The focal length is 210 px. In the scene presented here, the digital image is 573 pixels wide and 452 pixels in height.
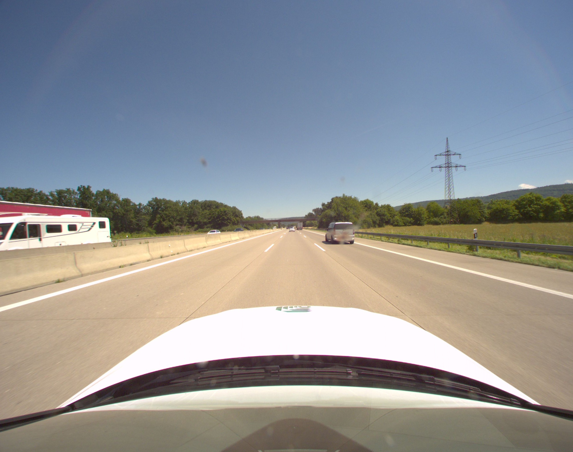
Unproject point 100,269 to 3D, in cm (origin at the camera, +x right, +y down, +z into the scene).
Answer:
(-679, 157, 765)

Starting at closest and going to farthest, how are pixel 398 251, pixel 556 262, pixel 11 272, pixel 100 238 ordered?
1. pixel 11 272
2. pixel 556 262
3. pixel 398 251
4. pixel 100 238

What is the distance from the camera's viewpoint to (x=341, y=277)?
6.27 meters

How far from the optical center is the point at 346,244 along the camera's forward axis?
59.5 feet

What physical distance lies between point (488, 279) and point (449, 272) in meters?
1.00

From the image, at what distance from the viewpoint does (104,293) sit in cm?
501

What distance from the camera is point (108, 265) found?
26.3 feet

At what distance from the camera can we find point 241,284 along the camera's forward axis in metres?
5.71

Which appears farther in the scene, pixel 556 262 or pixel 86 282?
pixel 556 262

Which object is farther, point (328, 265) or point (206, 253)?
point (206, 253)

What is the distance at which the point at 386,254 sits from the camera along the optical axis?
448 inches

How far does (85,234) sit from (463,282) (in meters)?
22.6

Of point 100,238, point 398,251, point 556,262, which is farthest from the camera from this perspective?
point 100,238

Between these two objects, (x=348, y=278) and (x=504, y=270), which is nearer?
(x=348, y=278)

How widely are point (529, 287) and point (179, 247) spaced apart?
15.0 metres

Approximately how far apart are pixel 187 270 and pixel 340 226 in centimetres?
1220

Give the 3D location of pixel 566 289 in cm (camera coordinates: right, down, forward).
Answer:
(635, 146, 493)

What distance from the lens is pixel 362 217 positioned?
78.4 meters

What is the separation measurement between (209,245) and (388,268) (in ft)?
47.0

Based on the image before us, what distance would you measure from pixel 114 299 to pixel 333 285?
4995mm

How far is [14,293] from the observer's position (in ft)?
17.1

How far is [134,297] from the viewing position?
4786 mm

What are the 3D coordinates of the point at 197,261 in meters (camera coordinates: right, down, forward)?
(-4.21, 1.66, 9.72)
